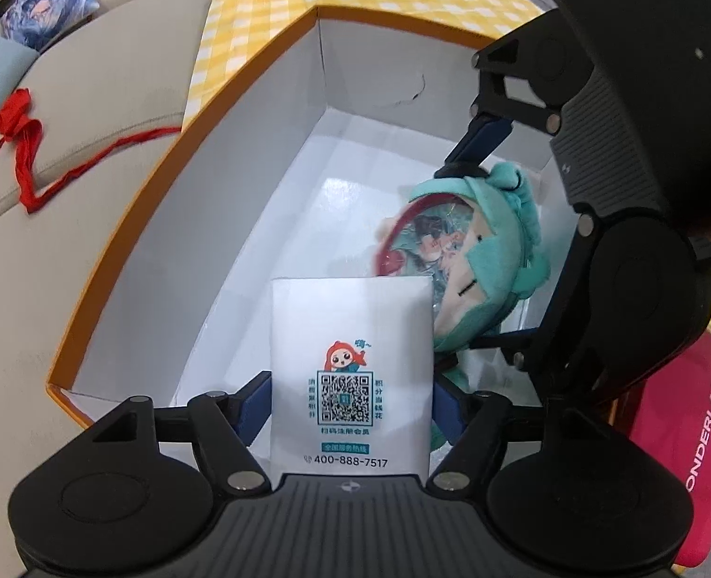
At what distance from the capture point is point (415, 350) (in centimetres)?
13.4

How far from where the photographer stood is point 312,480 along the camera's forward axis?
59 mm

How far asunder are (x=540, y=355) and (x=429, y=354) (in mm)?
45

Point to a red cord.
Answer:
(24, 137)

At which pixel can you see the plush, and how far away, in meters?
(466, 263), 0.159 meters

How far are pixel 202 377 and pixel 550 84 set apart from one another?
0.252 metres

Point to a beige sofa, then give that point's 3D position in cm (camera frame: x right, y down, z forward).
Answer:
[90, 104], at (-37.2, -26.4, 33.5)

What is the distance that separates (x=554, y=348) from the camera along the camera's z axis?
0.378 ft

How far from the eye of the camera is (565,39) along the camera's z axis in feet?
0.279

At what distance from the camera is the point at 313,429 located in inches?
5.06

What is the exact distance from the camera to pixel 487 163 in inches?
10.84

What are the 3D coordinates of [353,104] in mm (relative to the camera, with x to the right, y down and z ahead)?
(-1, -167, 285)

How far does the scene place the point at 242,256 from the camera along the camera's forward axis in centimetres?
24.8

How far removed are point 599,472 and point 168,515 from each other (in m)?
0.084

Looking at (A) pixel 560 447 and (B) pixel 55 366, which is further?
(B) pixel 55 366

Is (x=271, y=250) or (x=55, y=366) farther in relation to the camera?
(x=271, y=250)

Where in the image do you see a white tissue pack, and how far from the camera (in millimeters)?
(350, 381), 132 millimeters

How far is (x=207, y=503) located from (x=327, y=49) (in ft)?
0.965

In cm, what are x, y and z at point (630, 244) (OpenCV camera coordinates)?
(8.2, -1.4, 8.0)

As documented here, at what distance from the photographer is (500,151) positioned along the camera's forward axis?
0.894 ft

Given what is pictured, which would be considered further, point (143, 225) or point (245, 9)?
point (245, 9)
